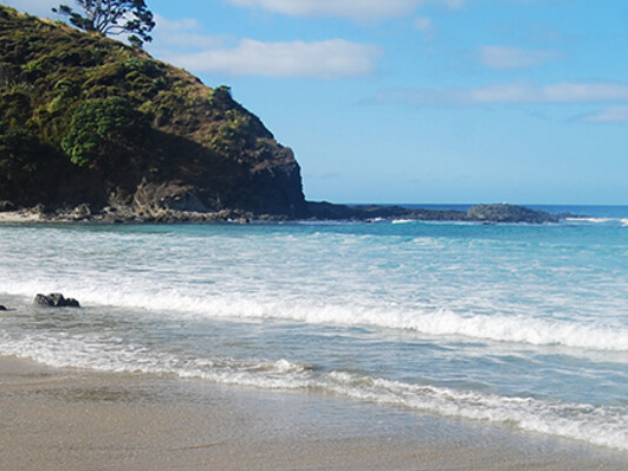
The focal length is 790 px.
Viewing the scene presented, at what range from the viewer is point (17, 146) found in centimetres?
4945

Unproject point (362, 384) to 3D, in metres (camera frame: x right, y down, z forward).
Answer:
(0.45, 1.40, 7.38)

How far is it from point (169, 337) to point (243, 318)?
1977 mm

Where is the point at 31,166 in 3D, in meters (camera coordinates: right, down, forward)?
(-18.01, -4.40, 49.81)

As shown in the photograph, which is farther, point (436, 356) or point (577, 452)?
point (436, 356)

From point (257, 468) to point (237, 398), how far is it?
1873mm

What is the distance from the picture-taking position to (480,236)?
38.4 metres

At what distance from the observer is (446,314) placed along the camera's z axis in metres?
11.3

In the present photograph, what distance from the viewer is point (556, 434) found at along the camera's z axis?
588 cm

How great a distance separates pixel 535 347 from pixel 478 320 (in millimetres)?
1258

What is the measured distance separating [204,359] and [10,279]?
31.1 ft

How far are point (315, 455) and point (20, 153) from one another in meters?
48.5

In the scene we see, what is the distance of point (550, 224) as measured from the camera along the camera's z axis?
63.4m

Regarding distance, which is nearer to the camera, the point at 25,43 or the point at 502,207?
the point at 25,43

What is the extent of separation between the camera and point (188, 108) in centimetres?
5921

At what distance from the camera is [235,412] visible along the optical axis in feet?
20.9

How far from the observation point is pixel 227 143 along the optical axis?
189 feet

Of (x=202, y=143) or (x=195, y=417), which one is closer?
(x=195, y=417)

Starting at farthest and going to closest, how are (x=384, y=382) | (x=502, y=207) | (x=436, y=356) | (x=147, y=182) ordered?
(x=502, y=207) → (x=147, y=182) → (x=436, y=356) → (x=384, y=382)

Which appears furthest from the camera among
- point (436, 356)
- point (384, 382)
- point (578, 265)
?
point (578, 265)

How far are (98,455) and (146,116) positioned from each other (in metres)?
51.2

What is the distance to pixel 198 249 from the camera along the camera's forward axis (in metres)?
23.6

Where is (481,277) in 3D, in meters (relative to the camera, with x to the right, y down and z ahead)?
(3.46, 0.87, 16.33)
